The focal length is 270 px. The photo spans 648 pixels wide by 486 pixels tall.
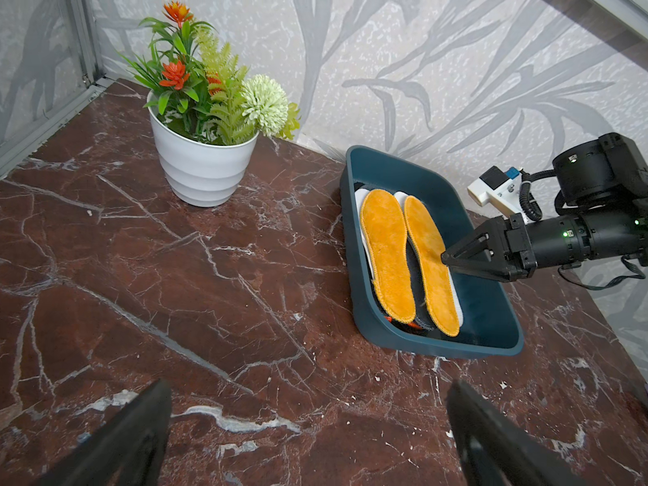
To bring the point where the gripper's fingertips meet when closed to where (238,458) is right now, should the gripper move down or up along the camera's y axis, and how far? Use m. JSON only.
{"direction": "down", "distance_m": 0.134}

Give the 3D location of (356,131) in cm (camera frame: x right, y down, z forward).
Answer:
(6.8, -22.4, 58.9)

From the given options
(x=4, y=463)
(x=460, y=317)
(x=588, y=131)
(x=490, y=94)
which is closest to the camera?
(x=4, y=463)

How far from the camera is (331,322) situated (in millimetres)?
363

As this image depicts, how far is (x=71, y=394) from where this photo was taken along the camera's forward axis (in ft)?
0.730

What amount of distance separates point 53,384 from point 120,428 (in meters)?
0.242

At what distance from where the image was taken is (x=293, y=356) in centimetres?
31.7

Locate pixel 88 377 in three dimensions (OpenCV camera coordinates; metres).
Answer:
(-0.211, 0.112, 0.234)

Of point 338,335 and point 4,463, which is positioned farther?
point 338,335

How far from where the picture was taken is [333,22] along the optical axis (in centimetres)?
45.6

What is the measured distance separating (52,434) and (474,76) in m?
0.727

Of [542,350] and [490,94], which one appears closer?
[542,350]

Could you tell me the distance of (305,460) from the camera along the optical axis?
0.265 m

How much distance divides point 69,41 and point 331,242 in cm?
53.9

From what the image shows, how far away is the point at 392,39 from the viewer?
474 mm

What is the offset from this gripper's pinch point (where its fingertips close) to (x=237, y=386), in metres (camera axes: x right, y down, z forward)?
(-0.085, 0.088, 0.181)

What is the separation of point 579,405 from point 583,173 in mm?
360

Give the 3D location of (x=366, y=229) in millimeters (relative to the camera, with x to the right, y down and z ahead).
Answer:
(63, -19, 417)

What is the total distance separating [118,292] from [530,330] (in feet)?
2.132

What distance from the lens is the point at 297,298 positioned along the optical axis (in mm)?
362

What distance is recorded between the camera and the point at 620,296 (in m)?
0.683

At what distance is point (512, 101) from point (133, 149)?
2.255 ft

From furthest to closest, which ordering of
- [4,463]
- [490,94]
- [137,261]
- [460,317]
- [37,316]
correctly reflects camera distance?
[490,94]
[460,317]
[137,261]
[37,316]
[4,463]

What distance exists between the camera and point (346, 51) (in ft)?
1.592

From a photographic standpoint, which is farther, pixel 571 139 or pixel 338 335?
pixel 571 139

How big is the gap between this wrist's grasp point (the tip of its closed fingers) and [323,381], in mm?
241

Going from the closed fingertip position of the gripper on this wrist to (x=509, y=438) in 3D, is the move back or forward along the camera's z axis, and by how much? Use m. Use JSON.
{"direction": "back", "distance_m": 0.026}
